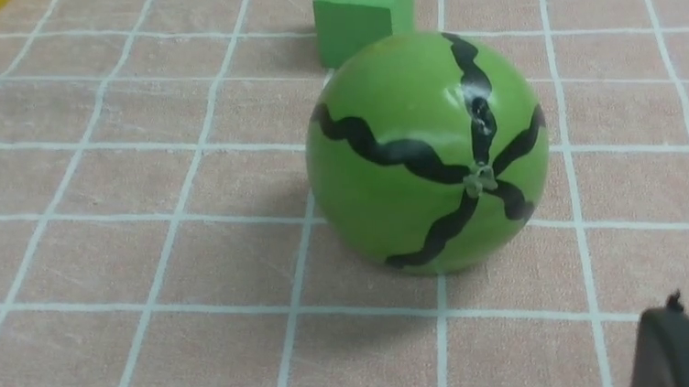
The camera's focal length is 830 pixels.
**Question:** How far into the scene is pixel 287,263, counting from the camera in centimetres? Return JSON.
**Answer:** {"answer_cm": 28.4}

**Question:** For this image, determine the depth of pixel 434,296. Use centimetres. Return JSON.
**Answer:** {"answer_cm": 26.9}

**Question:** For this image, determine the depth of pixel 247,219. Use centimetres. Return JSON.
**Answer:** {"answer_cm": 30.0}

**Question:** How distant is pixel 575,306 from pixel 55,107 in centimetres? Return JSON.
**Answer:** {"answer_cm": 22.8}

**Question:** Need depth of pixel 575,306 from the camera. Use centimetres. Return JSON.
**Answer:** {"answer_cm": 26.2}

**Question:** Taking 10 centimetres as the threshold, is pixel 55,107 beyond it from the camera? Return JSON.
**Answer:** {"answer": true}

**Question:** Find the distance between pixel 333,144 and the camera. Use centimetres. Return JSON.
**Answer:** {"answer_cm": 23.7}

